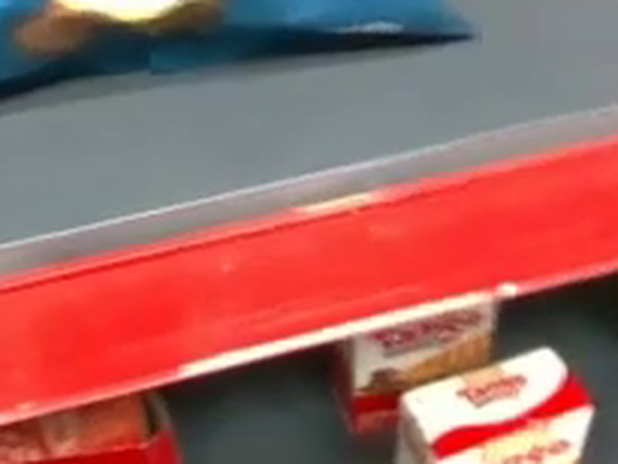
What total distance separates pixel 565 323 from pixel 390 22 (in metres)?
0.464

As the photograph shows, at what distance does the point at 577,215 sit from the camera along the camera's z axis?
29.9cm

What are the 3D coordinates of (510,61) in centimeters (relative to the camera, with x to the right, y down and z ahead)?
(6.4, -5.4, 31.5)

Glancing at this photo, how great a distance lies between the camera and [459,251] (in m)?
0.294

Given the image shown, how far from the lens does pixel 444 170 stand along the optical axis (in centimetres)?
28.9

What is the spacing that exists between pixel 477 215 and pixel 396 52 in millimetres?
64

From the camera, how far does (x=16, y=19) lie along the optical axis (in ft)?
0.906

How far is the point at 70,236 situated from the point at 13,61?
0.059 metres

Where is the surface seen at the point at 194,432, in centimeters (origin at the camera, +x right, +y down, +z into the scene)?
(-7.7, 13.3, 66.5)

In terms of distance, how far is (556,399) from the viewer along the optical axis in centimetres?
55.1

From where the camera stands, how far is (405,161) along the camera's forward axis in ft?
0.935

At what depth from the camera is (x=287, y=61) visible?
1.052ft

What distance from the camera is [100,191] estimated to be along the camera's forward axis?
28.1 centimetres

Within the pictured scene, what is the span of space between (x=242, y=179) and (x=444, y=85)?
7.3 cm

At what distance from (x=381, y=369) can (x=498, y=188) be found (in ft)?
1.114

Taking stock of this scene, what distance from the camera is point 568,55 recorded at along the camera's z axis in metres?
0.314

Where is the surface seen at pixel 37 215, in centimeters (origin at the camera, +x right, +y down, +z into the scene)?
(-7.6, -0.5, 27.6)

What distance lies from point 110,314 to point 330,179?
0.072 m
